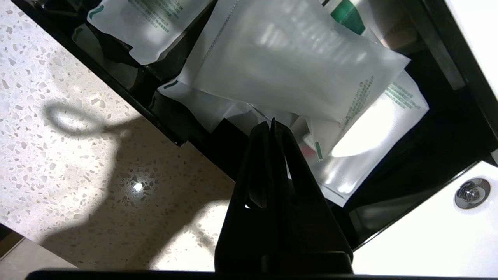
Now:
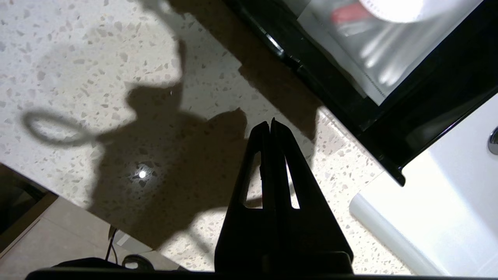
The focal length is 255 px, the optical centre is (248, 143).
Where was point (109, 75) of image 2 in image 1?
[108, 167]
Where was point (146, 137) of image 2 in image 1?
[135, 213]
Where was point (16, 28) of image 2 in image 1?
[37, 133]
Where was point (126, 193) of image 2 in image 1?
[115, 255]
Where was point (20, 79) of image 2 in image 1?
[35, 168]
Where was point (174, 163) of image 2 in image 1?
[158, 233]
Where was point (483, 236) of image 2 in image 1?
out of view
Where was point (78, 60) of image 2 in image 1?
[83, 156]
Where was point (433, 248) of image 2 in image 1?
out of view
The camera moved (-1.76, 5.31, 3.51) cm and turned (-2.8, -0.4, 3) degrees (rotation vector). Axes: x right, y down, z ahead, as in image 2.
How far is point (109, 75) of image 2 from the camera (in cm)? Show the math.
Same point in image 1: (108, 167)
Lens distortion: small
With the camera's turn undone = (108, 167) rotated by (2.8, 0.4, -3) degrees = (112, 162)
Disparity in y = 162 - 75 = 87 px
Pixels from centre = 162 - 143 = 19 px
Depth = (focal length · move down - pixels from centre · move ahead) / disparity = (255 · 5.31 - 19 · 3.51) / 87 = (1354.05 - 66.69) / 87 = 1287.36 / 87 = 14.8 cm
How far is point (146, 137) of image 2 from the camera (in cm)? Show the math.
Same point in image 1: (135, 213)
Lens distortion: small
With the camera's turn undone = (135, 213) rotated by (2.8, 0.4, -3) degrees = (142, 205)
Disparity in y = 205 - 137 = 68 px
Pixels from centre = 205 - 143 = 62 px
Depth = (focal length · move down - pixels from centre · move ahead) / disparity = (255 · 5.31 - 62 · 3.51) / 68 = (1354.05 - 217.62) / 68 = 1136.43 / 68 = 16.7 cm
